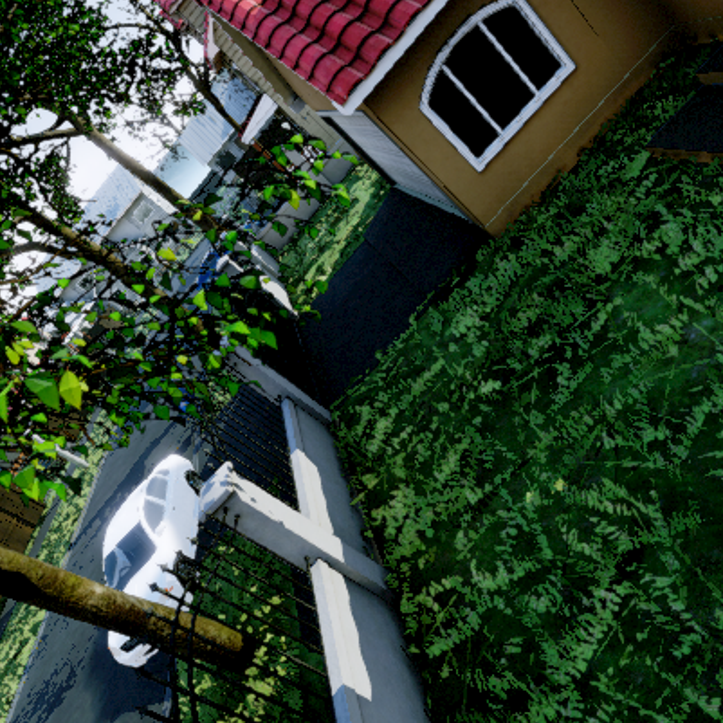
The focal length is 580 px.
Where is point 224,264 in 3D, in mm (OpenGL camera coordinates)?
(-3422, 2450, -14076)

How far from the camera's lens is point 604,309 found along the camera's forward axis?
644cm

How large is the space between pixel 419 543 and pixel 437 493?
1.92 ft

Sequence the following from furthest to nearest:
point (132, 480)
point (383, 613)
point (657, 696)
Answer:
1. point (132, 480)
2. point (383, 613)
3. point (657, 696)

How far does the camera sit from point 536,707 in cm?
445

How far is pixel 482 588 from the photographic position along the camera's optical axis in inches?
233

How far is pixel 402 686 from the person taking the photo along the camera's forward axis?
5436mm

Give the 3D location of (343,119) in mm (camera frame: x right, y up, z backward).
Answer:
(-388, 5037, -11723)

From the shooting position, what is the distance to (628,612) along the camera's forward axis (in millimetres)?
4796

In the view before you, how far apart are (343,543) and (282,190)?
4.20m

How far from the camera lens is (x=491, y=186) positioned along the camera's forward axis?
29.0 ft

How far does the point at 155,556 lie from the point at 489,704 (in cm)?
740

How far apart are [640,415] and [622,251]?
218cm

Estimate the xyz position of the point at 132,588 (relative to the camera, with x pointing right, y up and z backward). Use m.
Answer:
(-4.07, -3.99, -10.23)

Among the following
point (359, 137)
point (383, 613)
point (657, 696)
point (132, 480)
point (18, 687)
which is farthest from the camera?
point (132, 480)

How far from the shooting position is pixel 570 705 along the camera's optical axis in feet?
14.2

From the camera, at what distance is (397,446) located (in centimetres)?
789

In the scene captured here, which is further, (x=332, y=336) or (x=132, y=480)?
(x=132, y=480)

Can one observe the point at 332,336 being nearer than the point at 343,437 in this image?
No

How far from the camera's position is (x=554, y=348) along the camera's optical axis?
22.9 ft

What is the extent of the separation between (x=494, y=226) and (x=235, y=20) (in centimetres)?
523

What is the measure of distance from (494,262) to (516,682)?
18.8 ft

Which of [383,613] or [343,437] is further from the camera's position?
[343,437]
